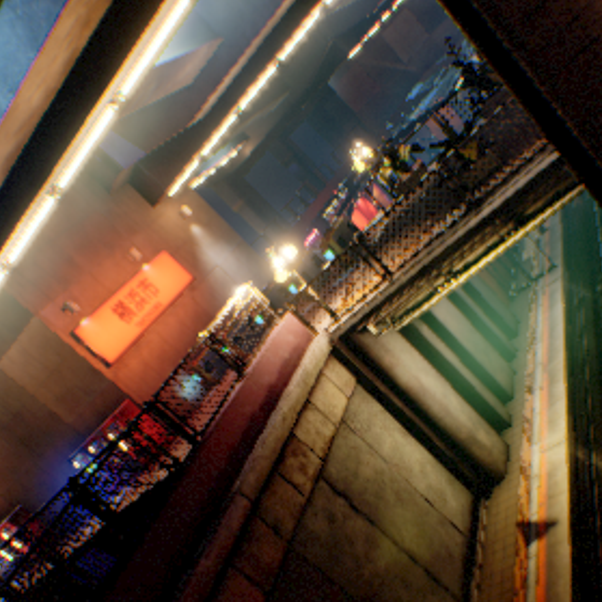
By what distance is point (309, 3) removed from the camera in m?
24.9

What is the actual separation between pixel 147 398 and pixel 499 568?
43.3 feet

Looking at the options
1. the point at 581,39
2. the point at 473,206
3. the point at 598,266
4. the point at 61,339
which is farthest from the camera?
the point at 598,266

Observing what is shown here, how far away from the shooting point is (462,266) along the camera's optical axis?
57.3 feet

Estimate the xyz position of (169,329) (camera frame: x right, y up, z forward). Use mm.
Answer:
(-4801, -1220, 26188)

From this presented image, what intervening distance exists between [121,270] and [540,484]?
55.8ft

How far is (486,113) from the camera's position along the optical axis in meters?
21.8

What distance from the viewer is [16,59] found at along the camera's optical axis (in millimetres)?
11408

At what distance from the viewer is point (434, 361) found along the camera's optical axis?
19.4 meters

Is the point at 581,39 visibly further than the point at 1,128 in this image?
No

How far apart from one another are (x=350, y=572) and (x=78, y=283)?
1559cm

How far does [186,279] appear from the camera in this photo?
28342mm

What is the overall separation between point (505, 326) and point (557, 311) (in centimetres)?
185

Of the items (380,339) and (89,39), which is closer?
(89,39)

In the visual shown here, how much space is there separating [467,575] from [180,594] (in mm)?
8043

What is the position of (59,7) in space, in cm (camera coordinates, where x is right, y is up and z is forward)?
(-334, 398, 1085)

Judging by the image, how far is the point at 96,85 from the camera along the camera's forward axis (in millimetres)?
12827

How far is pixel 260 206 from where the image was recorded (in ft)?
212

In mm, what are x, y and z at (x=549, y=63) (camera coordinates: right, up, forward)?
(3389, 3117, 9816)

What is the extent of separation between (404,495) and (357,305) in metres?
4.63

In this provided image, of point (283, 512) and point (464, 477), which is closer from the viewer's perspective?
point (283, 512)

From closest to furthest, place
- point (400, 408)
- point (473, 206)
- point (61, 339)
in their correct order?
point (473, 206)
point (400, 408)
point (61, 339)

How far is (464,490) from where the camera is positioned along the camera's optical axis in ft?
57.1
